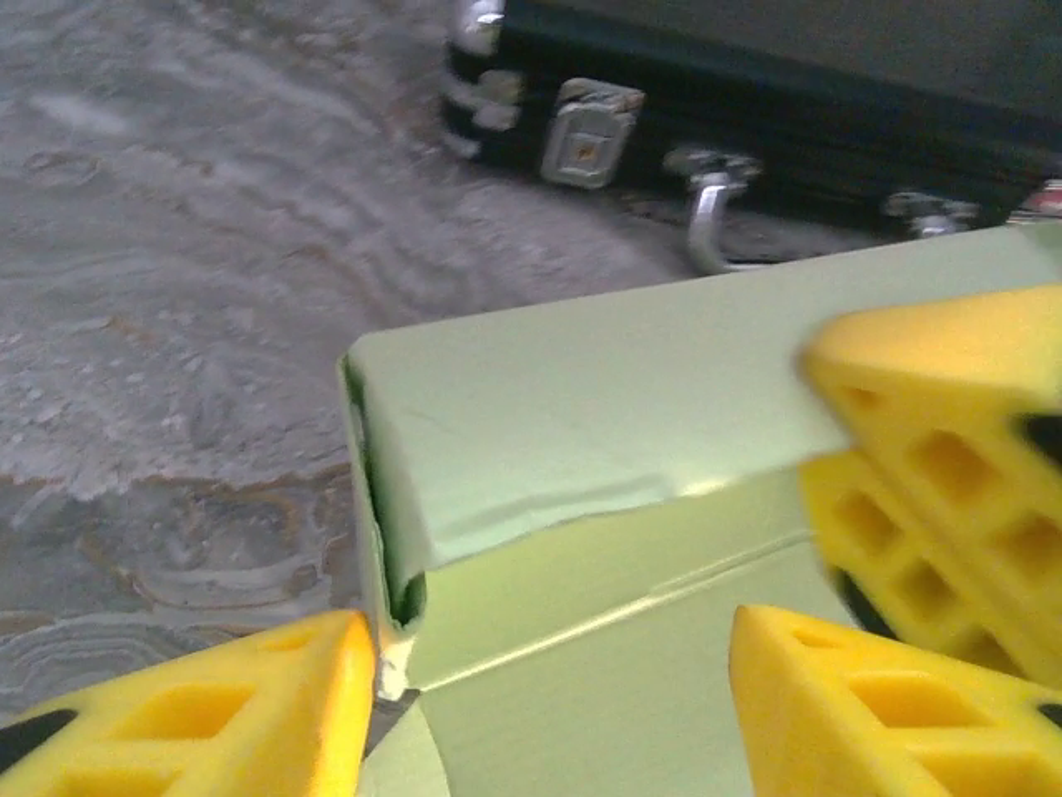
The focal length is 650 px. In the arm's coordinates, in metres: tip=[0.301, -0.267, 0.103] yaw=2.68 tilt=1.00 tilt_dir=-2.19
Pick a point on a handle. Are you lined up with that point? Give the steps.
Handle: at (714, 208)
Spot straight below the gripper: (465, 705)
Gap right in the picture ≈ 0.077 m
Gap up in the picture ≈ 0.167 m
Picture right, in the arm's axes = (cos(yaw), sin(yaw)) = (cos(2.68), sin(2.68)) = (-0.895, 0.445)
Picture up, in the arm's axes = (-sin(yaw), cos(yaw)) = (-0.445, -0.895)
Move = gap right · picture right + gap up · picture up = 0.077 · (-0.895, 0.445) + 0.167 · (-0.445, -0.895) = (-0.143, -0.115) m
Target = tip + move = (0.301, -0.267) + (-0.143, -0.115) = (0.158, -0.382) m
Distance to move = √((-0.143)² + (-0.115)²) = 0.184 m
Lined up (within 0.02 m)? 0.184 ≥ 0.02, so no
